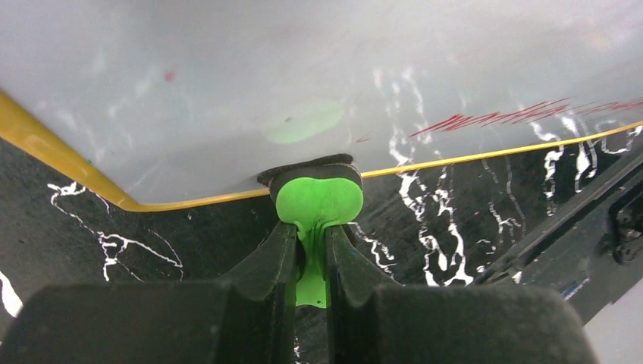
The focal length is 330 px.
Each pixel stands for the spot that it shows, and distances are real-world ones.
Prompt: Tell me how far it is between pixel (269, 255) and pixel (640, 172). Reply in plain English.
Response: The real-world distance between pixel (269, 255) and pixel (640, 172) is approximately 411 mm.

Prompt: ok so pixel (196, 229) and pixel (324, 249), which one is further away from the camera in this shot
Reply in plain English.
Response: Of pixel (196, 229) and pixel (324, 249), the more distant from the viewpoint is pixel (196, 229).

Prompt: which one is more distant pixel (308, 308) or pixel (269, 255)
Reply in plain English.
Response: Of pixel (308, 308) and pixel (269, 255), the camera is farther from pixel (308, 308).

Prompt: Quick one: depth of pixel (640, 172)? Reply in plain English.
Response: The scene depth at pixel (640, 172) is 326 mm.

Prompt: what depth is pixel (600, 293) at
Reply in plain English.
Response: From where the picture was taken, pixel (600, 293) is about 339 mm away.

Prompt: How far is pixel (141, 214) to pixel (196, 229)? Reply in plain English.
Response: The distance of pixel (141, 214) from pixel (196, 229) is about 27 mm.

